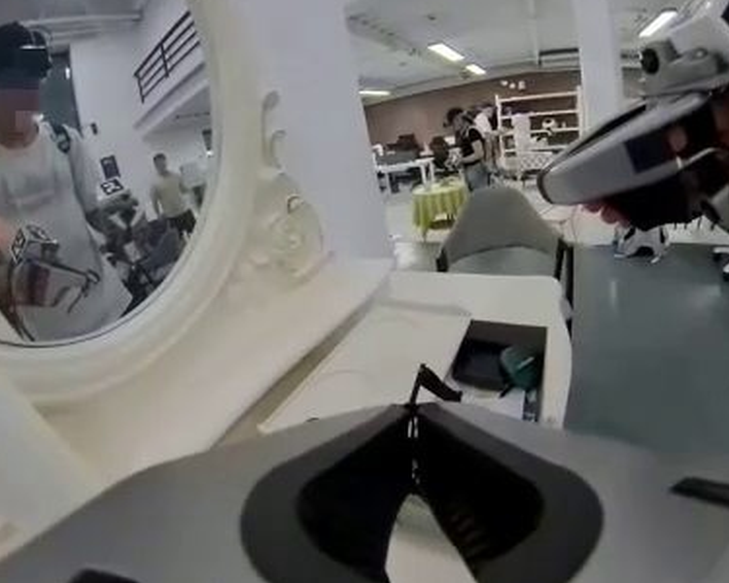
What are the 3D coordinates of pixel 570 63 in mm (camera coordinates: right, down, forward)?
(3216, -3592, 3143)

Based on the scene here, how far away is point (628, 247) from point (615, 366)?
1.105 meters

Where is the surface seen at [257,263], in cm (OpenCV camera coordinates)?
(-16.1, -4.0, 43.1)

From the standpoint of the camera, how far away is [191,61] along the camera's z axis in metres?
0.323

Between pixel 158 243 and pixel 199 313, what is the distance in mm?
111

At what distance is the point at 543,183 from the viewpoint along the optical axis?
143mm

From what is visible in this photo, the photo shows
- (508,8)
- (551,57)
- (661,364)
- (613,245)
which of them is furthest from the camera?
(551,57)

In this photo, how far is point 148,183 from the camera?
1.091 ft

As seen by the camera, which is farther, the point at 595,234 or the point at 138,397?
the point at 595,234

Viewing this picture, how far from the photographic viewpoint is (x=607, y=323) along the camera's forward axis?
3.821ft

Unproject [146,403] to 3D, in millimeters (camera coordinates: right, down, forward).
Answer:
(-254, 134, 302)

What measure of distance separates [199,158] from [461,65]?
4.895 meters

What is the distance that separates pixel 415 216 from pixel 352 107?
2.517 meters

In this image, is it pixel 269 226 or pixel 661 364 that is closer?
pixel 269 226

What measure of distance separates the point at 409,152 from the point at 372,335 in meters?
4.625

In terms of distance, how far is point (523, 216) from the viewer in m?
1.033

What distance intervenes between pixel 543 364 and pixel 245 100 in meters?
0.527

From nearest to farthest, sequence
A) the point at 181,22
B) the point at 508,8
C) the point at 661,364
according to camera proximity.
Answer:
the point at 181,22 < the point at 661,364 < the point at 508,8

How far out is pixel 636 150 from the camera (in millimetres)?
96

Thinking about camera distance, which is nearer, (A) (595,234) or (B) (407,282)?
(B) (407,282)

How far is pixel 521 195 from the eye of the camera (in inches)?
40.24

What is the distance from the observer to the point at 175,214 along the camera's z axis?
365mm

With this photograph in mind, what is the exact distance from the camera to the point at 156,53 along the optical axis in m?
0.285
